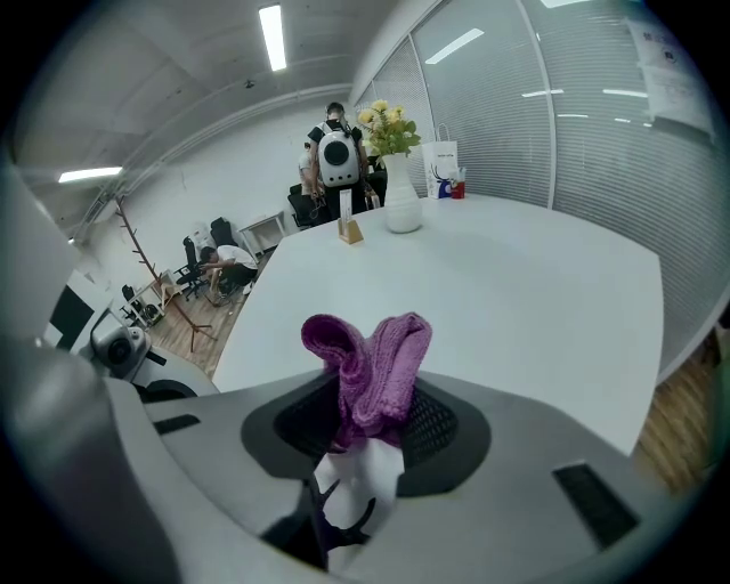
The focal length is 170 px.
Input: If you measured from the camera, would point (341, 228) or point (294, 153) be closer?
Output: Point (341, 228) is closest.
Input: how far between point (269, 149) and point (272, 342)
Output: Around 416.5 centimeters.
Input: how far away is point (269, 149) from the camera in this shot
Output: That's 263.7 centimeters.
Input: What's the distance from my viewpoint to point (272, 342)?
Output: I'd estimate 21.9 centimeters.
